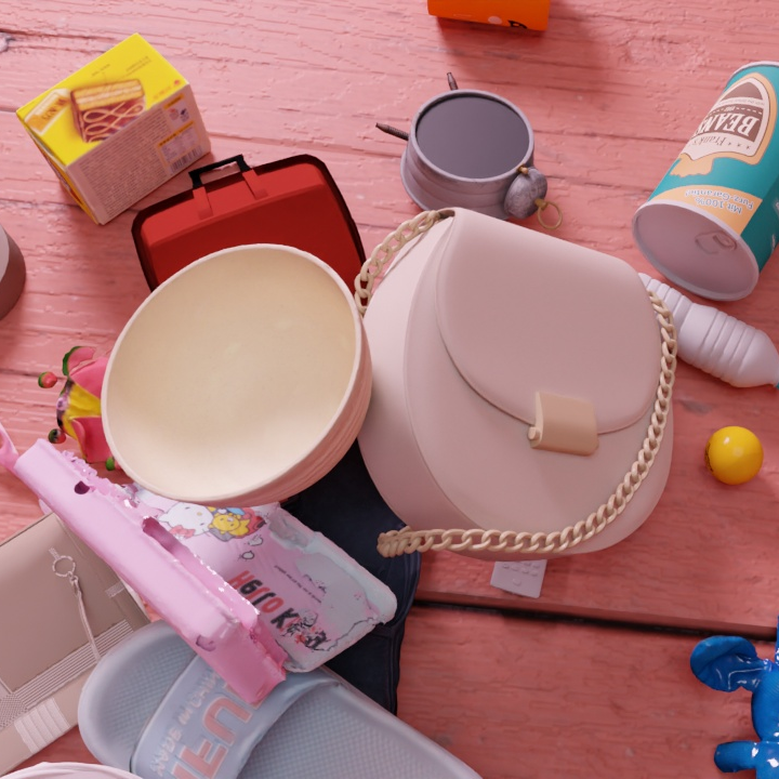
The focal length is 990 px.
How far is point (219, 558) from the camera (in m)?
0.503
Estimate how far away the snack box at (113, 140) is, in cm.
71.7
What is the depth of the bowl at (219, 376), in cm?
55.4
